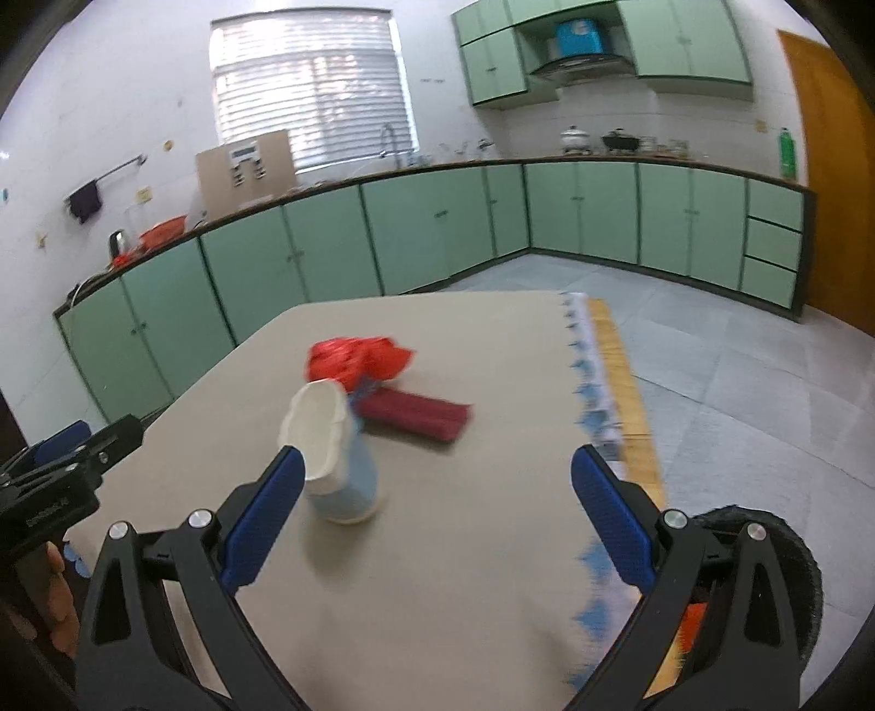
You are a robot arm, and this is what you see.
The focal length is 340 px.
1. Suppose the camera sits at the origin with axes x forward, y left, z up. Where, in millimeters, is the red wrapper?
[259, 66, 0]
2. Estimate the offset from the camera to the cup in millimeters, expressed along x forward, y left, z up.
[159, 53, -46]
